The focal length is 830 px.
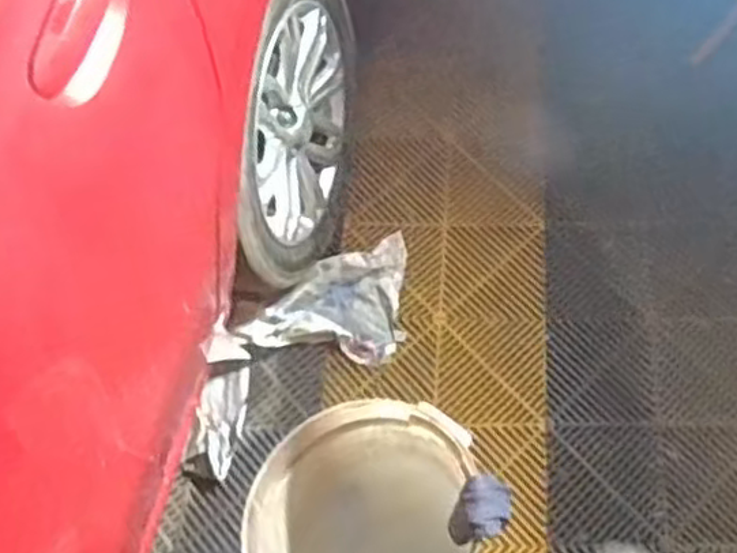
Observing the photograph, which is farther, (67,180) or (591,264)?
(591,264)

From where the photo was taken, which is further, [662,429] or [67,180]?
[662,429]

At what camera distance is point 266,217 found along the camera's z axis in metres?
1.32

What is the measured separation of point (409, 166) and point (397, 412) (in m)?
0.58

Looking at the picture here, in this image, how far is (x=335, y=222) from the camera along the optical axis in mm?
1587

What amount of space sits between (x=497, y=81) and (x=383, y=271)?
1.428 feet

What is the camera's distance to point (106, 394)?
0.92 m

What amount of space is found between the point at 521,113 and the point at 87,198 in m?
0.95

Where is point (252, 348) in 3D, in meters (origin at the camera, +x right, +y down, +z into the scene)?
(-0.177, 0.113, 1.472)

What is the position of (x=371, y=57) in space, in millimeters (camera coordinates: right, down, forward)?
(13, -430, 1624)

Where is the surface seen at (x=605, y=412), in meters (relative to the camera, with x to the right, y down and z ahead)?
(0.411, 0.233, 1.390)

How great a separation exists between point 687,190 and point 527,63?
0.40 meters

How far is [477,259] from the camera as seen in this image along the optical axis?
1.54m

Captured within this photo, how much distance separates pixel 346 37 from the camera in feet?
4.88

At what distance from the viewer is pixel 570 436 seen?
4.541 ft

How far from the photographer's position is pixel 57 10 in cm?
76.1

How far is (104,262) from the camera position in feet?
2.87

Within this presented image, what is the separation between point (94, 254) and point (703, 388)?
99.7cm

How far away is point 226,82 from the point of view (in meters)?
1.02

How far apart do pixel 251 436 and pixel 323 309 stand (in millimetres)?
236
